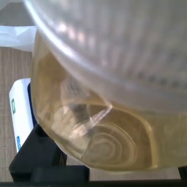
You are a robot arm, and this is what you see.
Measured in 3D, the distance from pixel (28, 116) to the scanner at pixel (22, 117) is 0.008 m.
From where the picture was taken, pixel (6, 13) is about 0.254 m away.
The distance from the camera to pixel (28, 116) comes out to 0.180 m.
